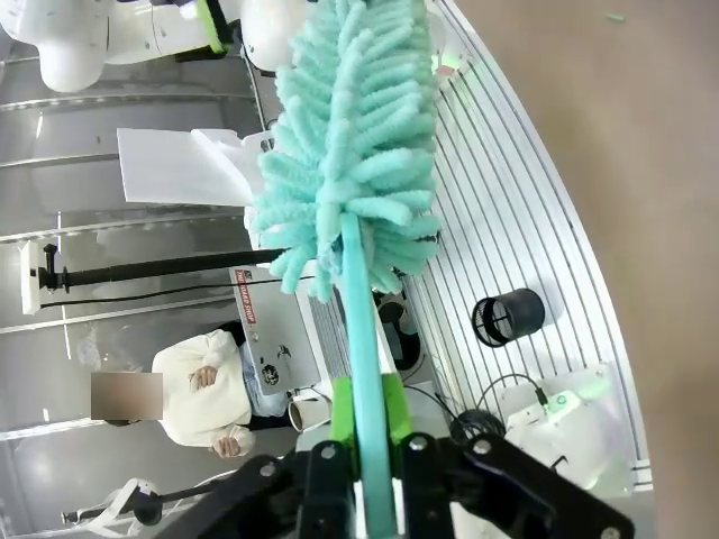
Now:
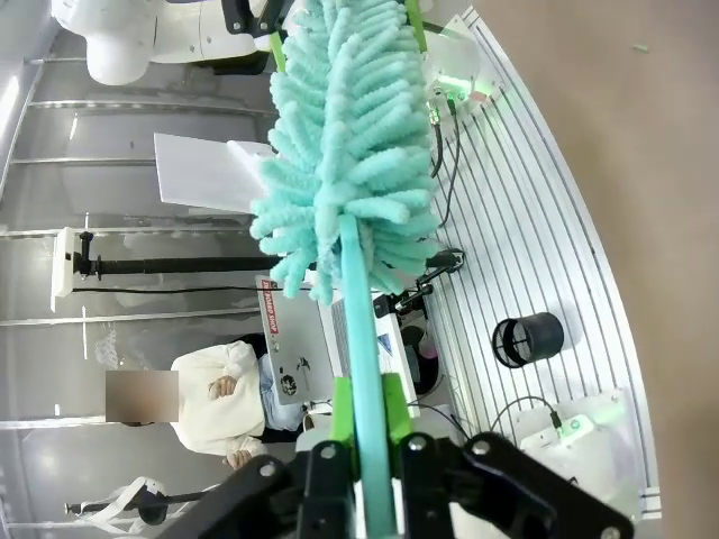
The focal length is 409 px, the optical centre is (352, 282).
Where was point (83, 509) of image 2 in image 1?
[80, 516]
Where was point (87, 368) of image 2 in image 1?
[71, 371]
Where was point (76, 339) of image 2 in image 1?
[59, 342]
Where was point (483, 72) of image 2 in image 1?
[449, 45]
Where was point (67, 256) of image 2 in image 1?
[32, 272]
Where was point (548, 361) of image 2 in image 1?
[530, 337]
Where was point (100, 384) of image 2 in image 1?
[85, 385]
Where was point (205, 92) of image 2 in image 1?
[168, 80]
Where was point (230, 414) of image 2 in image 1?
[215, 405]
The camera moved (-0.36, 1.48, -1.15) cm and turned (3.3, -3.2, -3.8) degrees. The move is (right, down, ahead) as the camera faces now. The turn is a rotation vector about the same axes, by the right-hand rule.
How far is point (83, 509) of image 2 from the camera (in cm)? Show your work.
Same point in image 1: (80, 516)
Lens distortion: too large to triangulate
Estimated depth ≈ 97.9 cm
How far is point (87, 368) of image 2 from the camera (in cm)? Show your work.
Same point in image 1: (71, 371)
Lens distortion: too large to triangulate
Estimated depth ≈ 226.9 cm
